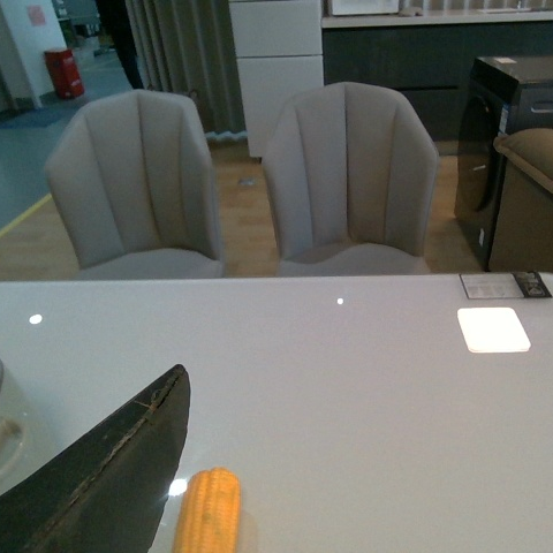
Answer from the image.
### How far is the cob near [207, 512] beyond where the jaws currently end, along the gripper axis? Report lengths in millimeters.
158 mm

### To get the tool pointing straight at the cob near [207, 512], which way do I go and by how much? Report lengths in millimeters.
119 mm to the left, then 289 mm down

